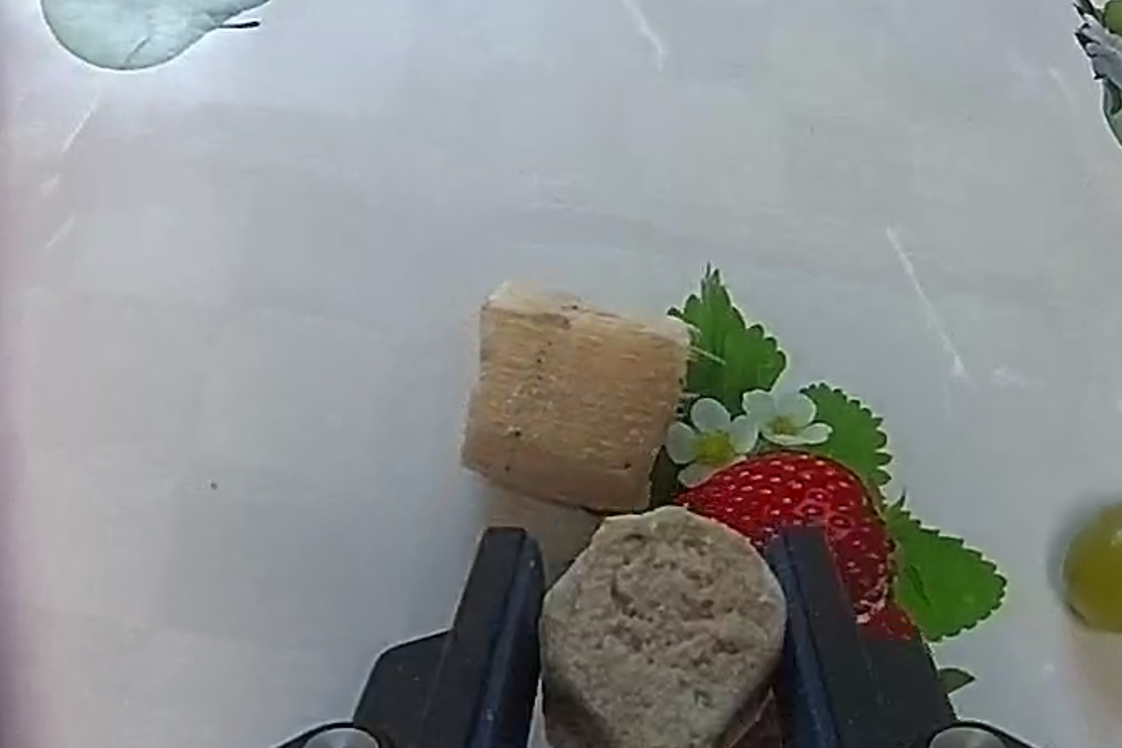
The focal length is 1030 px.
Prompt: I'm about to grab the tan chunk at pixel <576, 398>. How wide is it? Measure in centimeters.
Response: 2.9 cm

